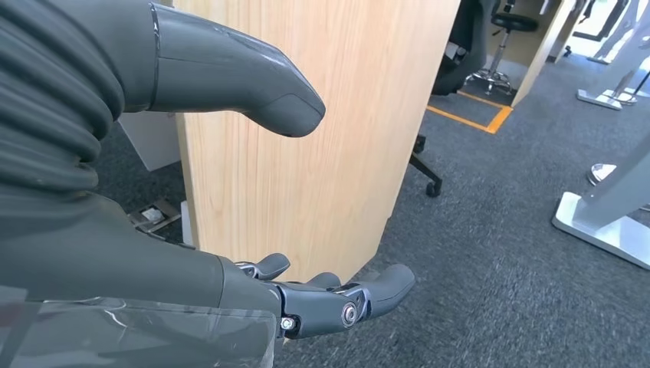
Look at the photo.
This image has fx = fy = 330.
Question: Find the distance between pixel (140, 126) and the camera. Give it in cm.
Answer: 106.1 cm, roughly.

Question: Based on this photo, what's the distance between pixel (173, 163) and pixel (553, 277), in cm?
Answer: My estimate is 137.2 cm.

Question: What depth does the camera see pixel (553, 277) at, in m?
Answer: The camera is 1.078 m from pixel (553, 277).

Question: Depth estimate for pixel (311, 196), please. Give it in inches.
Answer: Depth: 20.8 in.

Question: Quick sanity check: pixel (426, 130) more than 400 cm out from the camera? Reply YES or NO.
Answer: NO

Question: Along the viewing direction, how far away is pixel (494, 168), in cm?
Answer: 163.9 cm.

